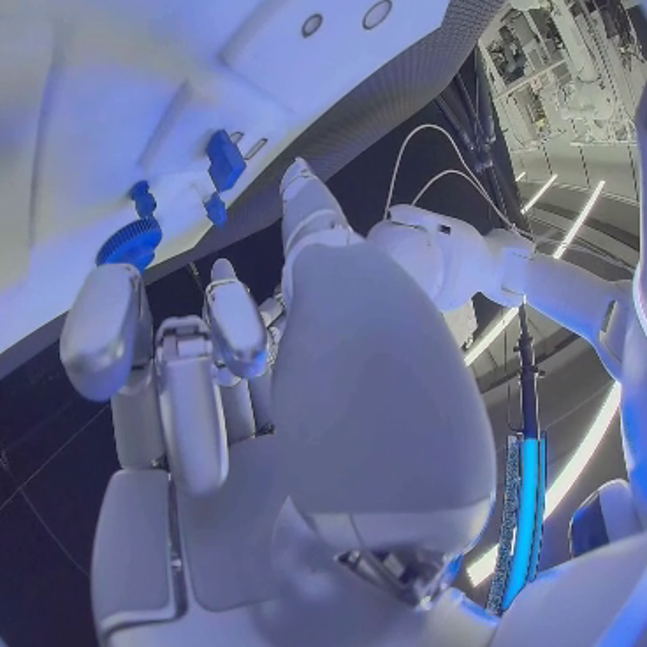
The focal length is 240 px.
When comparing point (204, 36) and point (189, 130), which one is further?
point (189, 130)

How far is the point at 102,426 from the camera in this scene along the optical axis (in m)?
0.51

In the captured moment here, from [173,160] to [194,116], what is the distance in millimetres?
29

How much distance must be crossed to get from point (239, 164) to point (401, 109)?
0.43 meters

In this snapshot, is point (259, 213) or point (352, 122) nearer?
point (352, 122)

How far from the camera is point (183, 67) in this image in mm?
65

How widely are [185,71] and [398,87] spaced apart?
1.011 feet

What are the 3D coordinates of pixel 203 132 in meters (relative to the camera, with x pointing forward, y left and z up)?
(0.108, 0.069, 0.089)

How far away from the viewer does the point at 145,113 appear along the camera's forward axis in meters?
0.07

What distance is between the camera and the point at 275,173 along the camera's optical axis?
0.973 ft

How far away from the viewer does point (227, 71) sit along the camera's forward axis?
0.273 ft

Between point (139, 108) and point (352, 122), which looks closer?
point (139, 108)

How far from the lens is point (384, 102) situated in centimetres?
28.9

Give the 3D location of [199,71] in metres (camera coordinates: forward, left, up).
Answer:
(0.072, 0.054, 0.091)

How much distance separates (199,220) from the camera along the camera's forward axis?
0.25 metres

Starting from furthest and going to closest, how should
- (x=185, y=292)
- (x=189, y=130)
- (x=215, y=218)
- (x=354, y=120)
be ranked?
(x=185, y=292) > (x=354, y=120) > (x=215, y=218) > (x=189, y=130)

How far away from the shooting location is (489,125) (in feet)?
1.51

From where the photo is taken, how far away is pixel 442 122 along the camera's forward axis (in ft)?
1.74

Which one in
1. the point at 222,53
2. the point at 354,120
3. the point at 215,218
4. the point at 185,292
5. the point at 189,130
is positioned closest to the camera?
the point at 222,53

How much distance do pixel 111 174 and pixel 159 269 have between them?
0.826ft

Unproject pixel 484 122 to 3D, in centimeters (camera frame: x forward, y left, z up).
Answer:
(46.5, -44.8, 41.2)

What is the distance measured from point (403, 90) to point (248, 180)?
26.1 centimetres

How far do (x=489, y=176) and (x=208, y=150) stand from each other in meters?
0.74
